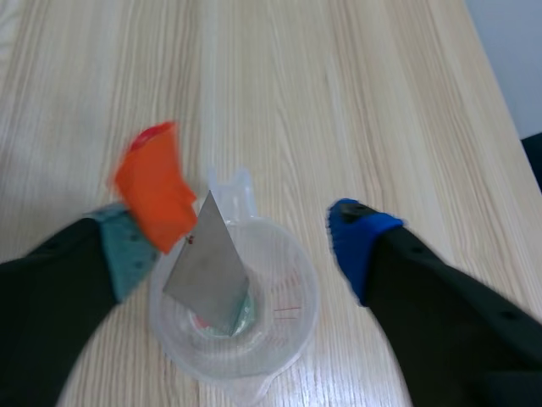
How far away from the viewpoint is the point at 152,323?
24.0 cm

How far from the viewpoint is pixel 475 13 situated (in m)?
0.565

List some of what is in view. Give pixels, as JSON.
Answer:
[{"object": "orange-red tag", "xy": [157, 191]}, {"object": "grey metal strip", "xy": [207, 270]}]

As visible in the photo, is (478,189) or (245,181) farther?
(478,189)

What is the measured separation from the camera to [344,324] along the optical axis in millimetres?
275

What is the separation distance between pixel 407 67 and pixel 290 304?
341mm

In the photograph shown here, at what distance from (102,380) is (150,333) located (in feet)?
0.132

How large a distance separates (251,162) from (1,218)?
0.199 meters

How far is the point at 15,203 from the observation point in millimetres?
248

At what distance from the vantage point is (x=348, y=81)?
376mm

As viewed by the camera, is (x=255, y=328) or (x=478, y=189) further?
(x=478, y=189)

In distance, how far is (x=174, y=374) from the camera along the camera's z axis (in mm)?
232

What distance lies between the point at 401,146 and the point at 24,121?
1.175 feet

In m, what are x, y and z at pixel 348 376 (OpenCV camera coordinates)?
(0.057, 0.139, 0.260)

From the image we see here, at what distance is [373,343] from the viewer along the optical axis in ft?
0.902

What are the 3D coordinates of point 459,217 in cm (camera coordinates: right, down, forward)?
(19.2, 1.6, 34.5)

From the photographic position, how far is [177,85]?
12.58 inches

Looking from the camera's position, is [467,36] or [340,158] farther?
[467,36]
